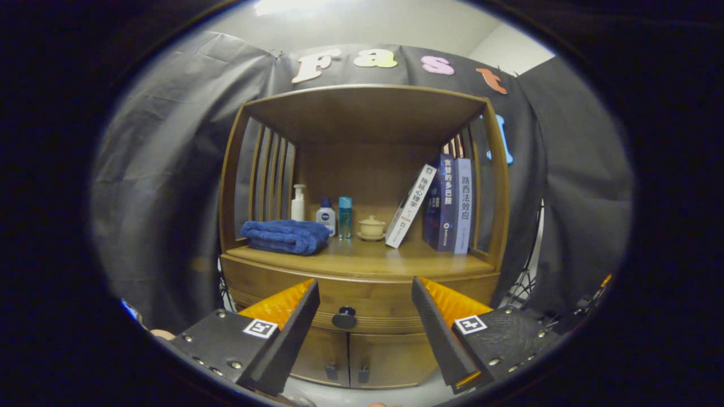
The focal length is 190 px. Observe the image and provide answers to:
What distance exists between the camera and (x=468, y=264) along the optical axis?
0.31 metres

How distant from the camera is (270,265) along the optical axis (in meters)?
0.29

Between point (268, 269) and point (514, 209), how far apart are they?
3.027ft

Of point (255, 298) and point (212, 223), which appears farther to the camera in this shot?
point (212, 223)

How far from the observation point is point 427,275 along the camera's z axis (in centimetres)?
27.6

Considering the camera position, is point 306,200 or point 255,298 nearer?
point 255,298

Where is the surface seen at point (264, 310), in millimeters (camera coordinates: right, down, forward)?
(-63, 70, 84)

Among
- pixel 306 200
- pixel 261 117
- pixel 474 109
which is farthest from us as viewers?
pixel 306 200

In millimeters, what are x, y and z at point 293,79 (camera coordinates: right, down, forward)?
(-400, -811, 684)

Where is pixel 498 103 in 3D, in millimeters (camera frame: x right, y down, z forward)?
(703, -664, 622)

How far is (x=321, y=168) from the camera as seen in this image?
0.64 m

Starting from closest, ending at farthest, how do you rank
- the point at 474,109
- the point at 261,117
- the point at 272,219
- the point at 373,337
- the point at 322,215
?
1. the point at 373,337
2. the point at 474,109
3. the point at 261,117
4. the point at 272,219
5. the point at 322,215

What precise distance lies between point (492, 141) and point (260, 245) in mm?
545

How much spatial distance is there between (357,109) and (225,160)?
327 mm

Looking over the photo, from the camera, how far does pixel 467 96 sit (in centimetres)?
26.3

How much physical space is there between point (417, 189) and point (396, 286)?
283 mm

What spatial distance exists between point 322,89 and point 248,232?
0.38 metres

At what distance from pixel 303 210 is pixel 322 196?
99 mm

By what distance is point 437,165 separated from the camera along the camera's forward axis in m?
0.44

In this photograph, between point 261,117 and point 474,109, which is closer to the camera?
point 474,109

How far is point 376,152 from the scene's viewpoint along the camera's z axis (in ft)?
2.06

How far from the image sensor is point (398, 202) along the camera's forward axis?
24.78 inches

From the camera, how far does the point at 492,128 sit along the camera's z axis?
265 mm
